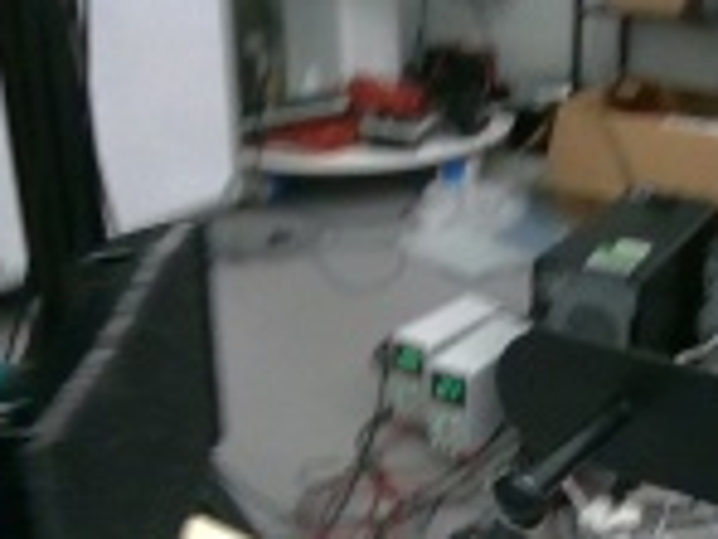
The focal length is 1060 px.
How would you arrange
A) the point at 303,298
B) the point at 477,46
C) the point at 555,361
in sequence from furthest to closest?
1. the point at 477,46
2. the point at 303,298
3. the point at 555,361

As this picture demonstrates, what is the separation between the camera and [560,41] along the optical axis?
126.47 inches

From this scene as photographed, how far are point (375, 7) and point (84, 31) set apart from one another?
69.66 inches

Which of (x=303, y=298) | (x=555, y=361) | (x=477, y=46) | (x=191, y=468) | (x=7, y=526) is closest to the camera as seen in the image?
(x=7, y=526)

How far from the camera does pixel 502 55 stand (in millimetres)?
3341

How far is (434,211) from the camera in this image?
2.729 m

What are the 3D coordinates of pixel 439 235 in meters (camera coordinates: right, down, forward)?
(0.202, -0.085, 2.593)

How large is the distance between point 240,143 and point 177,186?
0.220 metres

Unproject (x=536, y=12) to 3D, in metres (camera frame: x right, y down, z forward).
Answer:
(0.555, -0.800, 3.233)

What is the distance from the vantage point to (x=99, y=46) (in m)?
2.121

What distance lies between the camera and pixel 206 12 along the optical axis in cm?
229.2

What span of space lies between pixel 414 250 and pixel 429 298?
27.7cm

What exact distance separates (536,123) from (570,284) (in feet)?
5.604

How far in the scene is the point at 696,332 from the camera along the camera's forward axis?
1622 mm

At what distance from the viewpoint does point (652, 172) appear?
2.412 meters

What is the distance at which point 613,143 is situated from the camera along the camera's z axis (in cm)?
247.2

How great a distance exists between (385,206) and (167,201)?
642mm

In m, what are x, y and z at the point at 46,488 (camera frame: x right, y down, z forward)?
(-0.023, 0.016, 0.081)

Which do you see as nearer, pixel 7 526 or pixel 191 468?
pixel 7 526

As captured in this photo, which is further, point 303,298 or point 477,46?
point 477,46

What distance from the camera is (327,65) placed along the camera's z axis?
2.941m

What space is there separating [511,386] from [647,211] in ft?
5.021
